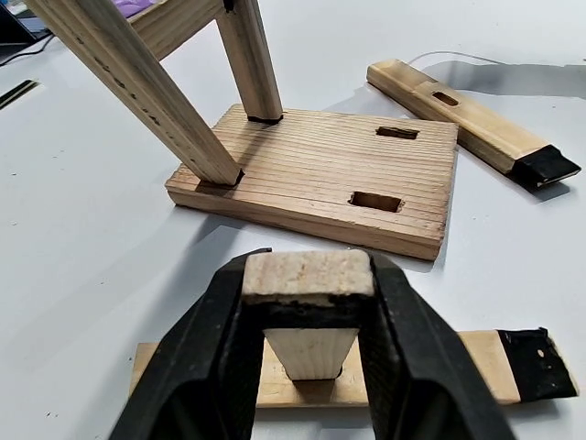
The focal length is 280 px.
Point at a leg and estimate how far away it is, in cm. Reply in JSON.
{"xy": [239, 25], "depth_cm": 22.3}
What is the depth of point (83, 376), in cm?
17.4
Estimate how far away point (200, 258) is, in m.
0.214
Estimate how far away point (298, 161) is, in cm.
23.2
